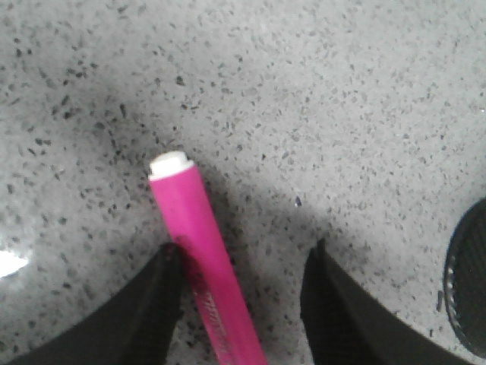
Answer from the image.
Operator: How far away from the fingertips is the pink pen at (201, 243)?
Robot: 1.6 cm
